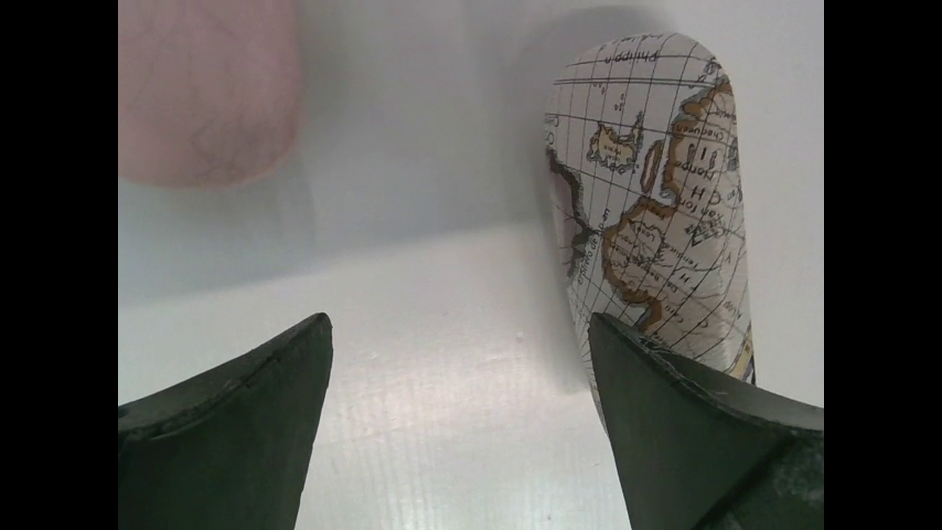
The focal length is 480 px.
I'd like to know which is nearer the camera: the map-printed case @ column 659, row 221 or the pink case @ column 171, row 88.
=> The map-printed case.
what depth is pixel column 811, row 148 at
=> About 21.6 cm.
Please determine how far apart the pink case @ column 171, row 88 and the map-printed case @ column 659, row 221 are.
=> About 15.1 cm.
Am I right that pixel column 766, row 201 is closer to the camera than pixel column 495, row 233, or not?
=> No.
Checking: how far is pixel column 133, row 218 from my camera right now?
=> About 15.5 cm.
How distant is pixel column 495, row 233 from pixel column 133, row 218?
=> About 12.5 cm.
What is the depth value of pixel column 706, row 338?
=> About 12.2 cm.
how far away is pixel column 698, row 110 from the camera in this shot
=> About 10.9 cm.
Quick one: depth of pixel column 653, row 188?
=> About 12.1 cm.
